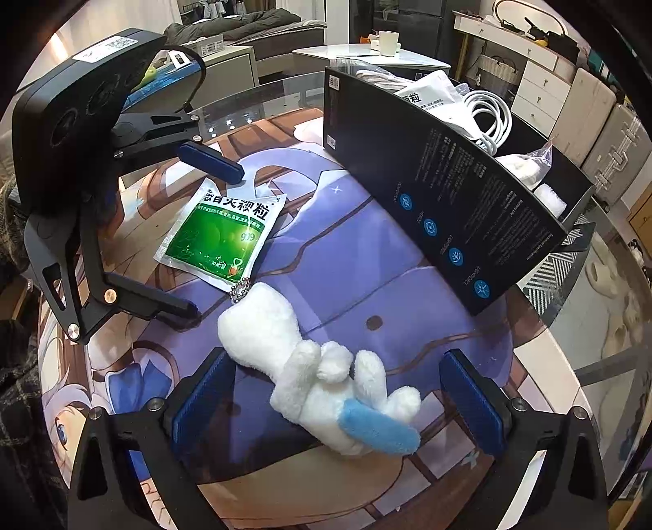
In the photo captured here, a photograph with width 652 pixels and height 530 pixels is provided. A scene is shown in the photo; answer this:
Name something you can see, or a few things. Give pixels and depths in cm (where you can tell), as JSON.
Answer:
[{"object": "white plush toy", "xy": [326, 375], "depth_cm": 8.3}, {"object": "small ball chain", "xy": [241, 288]}, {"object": "coiled white cable", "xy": [489, 118]}]

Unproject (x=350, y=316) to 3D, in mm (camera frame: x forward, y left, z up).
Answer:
(124, -6, -17)

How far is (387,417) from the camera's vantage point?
0.077 metres

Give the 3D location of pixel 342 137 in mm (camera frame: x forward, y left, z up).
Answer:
(157, -3, 103)

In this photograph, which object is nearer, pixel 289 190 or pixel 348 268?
pixel 348 268

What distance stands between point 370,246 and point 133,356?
0.530 feet

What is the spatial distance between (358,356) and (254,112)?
40.0cm

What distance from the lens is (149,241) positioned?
147mm

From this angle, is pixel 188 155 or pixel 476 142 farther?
pixel 188 155

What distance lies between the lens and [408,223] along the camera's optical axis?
0.142 meters

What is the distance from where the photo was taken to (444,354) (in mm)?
108

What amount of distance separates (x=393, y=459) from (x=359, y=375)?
0.179 ft

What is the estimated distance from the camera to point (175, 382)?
10.5cm

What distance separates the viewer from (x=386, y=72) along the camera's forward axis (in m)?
0.130

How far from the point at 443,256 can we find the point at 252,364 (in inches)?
4.30

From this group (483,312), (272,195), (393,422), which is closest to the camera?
(393,422)

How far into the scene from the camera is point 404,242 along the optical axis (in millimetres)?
146

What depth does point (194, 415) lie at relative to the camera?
6.6cm
